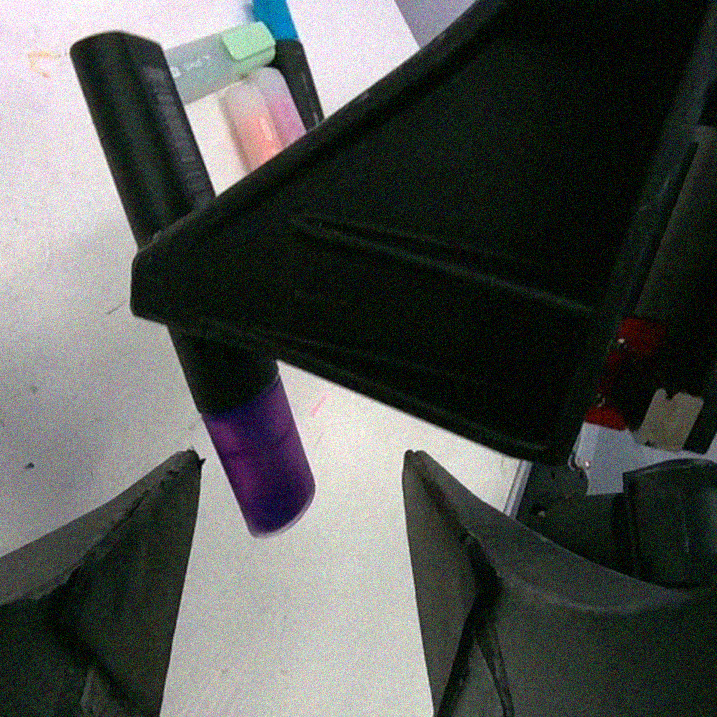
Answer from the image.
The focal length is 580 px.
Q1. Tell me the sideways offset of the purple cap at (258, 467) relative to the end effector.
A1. 0.9 cm to the left

